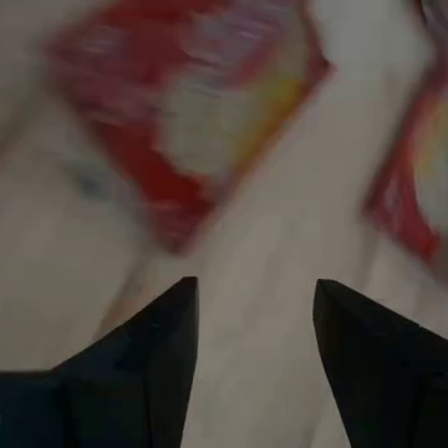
**Tell me whether the red popcorn bag @ [438, 181] is left or right of the end effector.**
Easy: right.

**Tell me the distance from the viewpoint to the red popcorn bag @ [438, 181].**
Depth: 28.4 centimetres.

